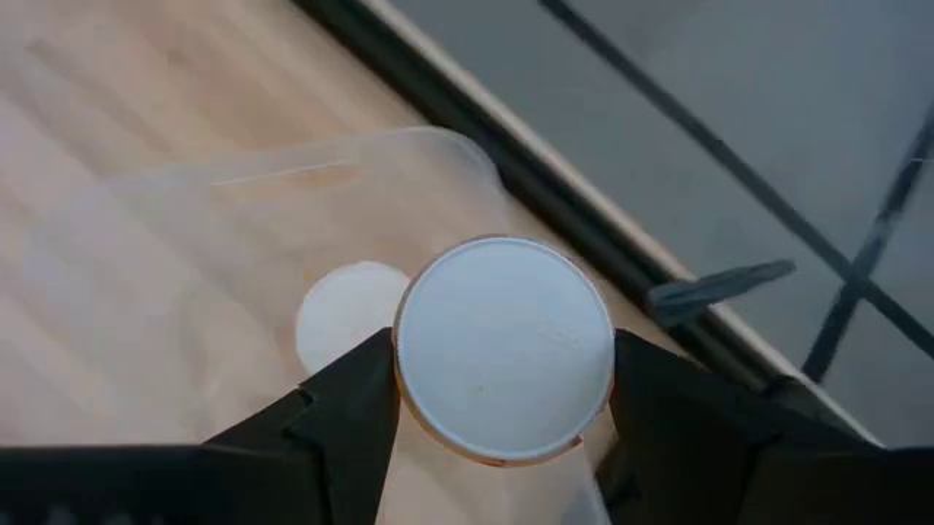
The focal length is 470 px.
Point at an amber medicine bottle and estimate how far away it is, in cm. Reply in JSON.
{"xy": [504, 347], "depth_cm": 9.5}
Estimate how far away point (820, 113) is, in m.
1.250
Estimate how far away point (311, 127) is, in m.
0.250
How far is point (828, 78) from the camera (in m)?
1.286
